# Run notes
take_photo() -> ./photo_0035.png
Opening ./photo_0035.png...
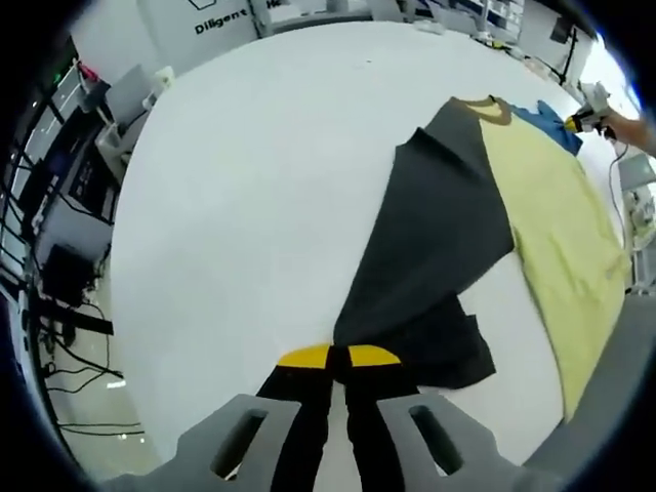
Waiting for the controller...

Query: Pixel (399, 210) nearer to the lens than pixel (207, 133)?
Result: yes
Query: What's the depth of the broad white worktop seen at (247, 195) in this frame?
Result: 7.2 in
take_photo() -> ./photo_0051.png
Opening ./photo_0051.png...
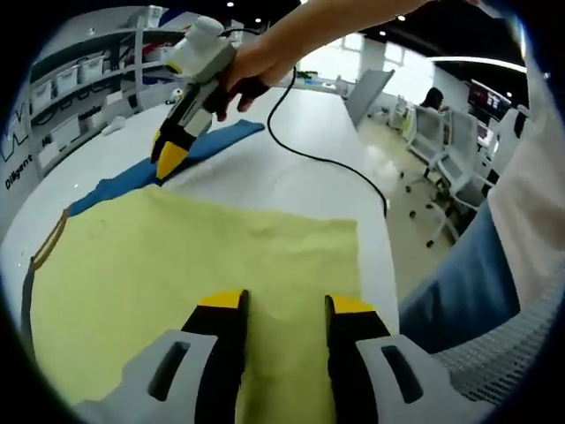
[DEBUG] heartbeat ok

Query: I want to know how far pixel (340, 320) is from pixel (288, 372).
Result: 2.0 in
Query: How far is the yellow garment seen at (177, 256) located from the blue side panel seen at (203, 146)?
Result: 9.2 in
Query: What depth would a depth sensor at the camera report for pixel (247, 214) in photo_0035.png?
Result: 6.8 in
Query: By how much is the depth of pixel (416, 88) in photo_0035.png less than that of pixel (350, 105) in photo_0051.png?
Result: 23.3 in
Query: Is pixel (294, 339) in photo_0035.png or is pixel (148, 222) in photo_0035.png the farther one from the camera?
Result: pixel (148, 222) in photo_0035.png
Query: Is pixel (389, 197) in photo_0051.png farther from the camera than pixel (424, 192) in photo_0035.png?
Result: yes
